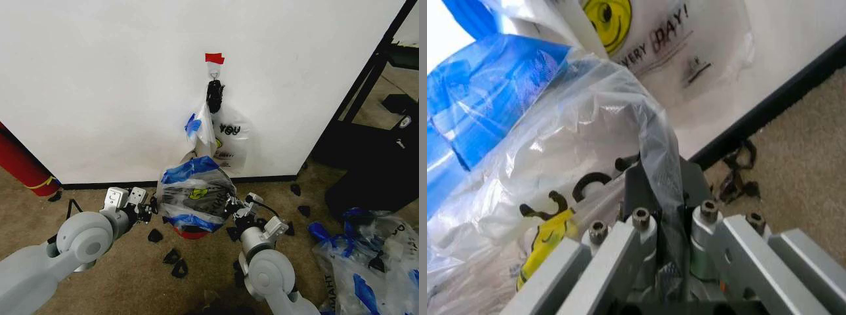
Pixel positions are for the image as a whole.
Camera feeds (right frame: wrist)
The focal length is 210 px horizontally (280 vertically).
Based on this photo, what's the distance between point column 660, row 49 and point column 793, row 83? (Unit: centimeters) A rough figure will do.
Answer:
28 centimeters
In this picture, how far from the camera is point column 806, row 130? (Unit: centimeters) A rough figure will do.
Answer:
40 centimeters
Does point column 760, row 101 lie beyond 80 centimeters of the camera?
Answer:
no
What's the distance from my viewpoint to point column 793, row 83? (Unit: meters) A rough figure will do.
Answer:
0.41 meters
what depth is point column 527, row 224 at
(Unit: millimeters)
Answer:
145 millimeters
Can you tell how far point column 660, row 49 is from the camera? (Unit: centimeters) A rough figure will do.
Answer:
31 centimeters
